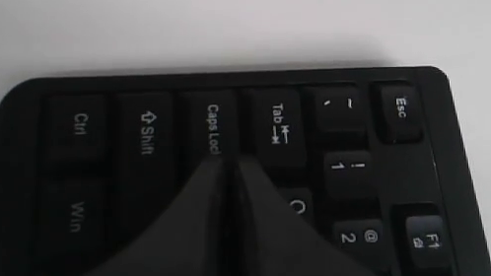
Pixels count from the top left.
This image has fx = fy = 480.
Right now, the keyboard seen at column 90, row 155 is 0.042 metres from the gripper tips.
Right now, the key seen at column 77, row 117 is 0.051 metres from the gripper tips.
